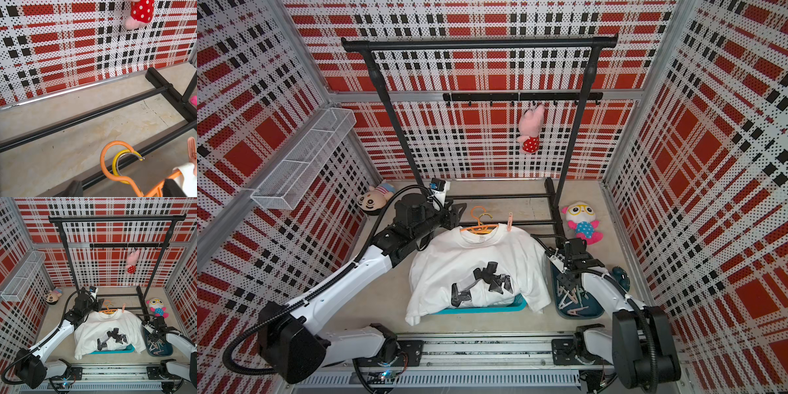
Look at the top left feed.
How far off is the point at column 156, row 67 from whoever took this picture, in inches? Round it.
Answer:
The depth is 28in.
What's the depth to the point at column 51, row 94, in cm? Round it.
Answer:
Roughly 57cm from the viewpoint.
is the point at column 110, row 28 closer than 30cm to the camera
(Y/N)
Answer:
N.
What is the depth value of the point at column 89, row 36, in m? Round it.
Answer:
About 0.51m from the camera.
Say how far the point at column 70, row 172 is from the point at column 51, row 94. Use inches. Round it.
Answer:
Approximately 11in.
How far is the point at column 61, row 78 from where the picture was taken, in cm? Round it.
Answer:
58cm, roughly.
